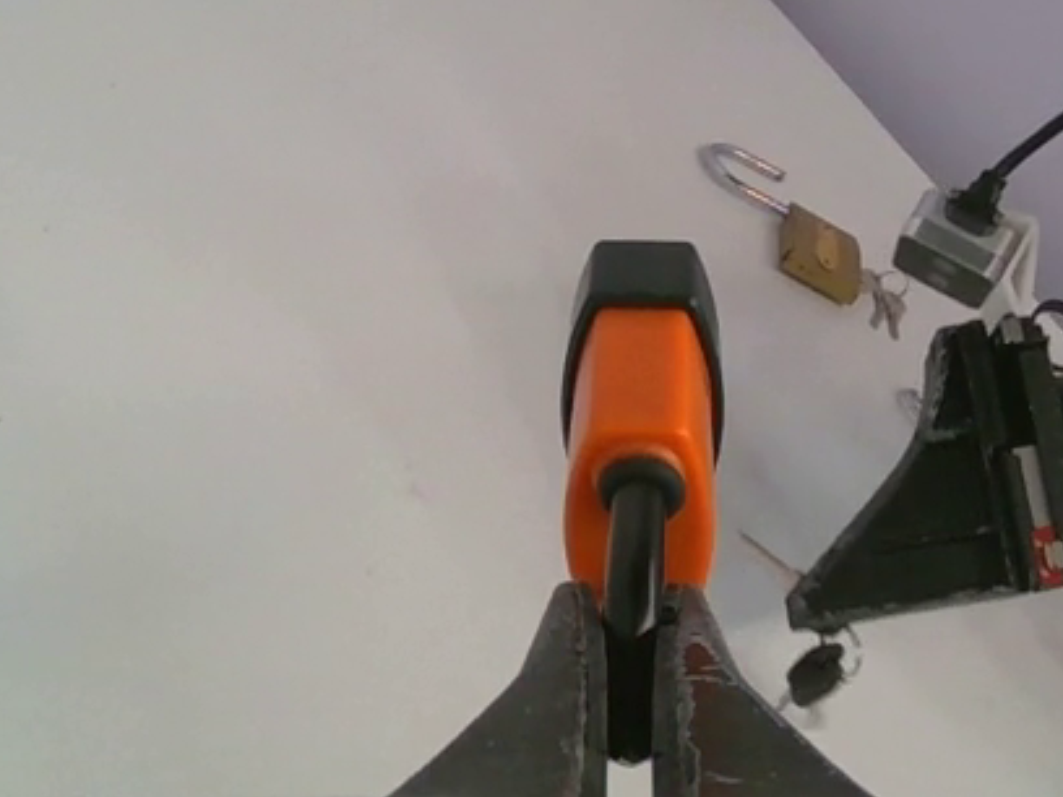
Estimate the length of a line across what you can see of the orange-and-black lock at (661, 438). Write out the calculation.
Actual size ≈ 1.9 cm
Edge pixels: (566, 438), (720, 438)
Size in pixels = 720 − 566 = 154 px
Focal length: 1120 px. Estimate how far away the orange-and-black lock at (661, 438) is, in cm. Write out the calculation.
Depth = focal length × actual size ÷ size in pixels = 1120 × 1.9 ÷ 154 = 13.8 cm
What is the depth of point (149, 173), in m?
0.471
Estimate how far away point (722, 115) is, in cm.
76.7
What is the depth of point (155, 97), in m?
0.500
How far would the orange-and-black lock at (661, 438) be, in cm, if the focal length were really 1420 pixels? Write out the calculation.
Depth = focal length × actual size ÷ size in pixels = 1420 × 1.9 ÷ 154 = 17.5 cm
